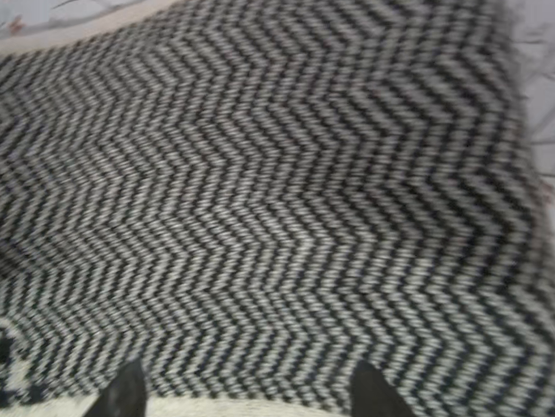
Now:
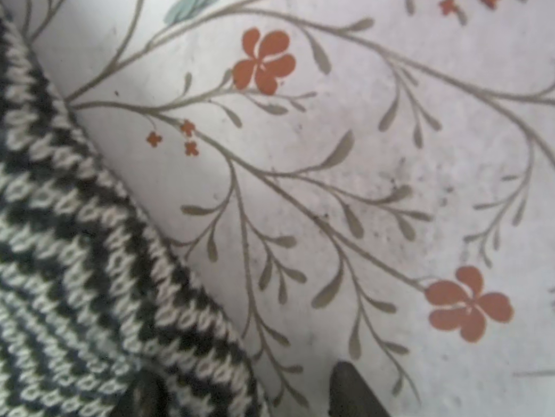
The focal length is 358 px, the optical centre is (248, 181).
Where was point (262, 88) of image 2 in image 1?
out of view
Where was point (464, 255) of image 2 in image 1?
out of view
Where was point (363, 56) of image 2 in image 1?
out of view
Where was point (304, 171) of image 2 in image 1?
out of view
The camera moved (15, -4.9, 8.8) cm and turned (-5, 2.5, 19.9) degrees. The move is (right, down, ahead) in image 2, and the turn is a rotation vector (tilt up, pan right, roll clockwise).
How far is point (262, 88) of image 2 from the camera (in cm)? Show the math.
Match in image 1: out of view, so can't triangulate
Depth ≈ 9.1 cm
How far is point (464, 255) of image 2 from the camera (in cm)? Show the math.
Match in image 1: out of view, so can't triangulate
Depth ≈ 8.8 cm
